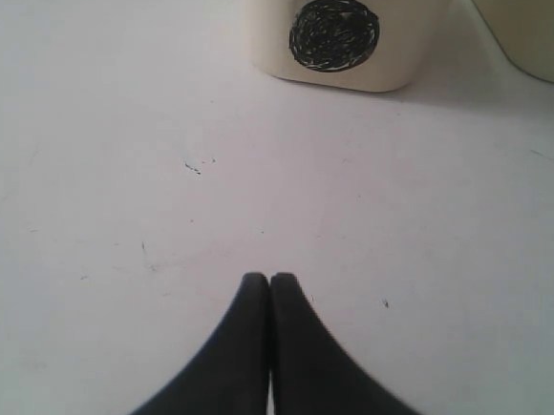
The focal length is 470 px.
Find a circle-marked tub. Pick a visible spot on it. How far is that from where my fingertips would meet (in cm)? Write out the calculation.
Where the fingertips would meet: at (268, 307), depth: about 12.0 cm
Circle-marked tub: at (273, 42), depth: about 28.9 cm
Forward = object depth - fingertip depth = 28.9 - 12.0 = 16.9 cm
Right of the fingertips: about 0.6 cm
Down from the fingertips: about -11.8 cm
Straight-line distance = sqrt(forward^2 + right^2 + down^2) = sqrt(16.9^2 + 0.6^2 + (-11.8)^2) = 20.6 cm
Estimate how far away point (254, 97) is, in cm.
30.9
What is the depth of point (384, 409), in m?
0.064
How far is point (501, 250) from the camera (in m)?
0.242
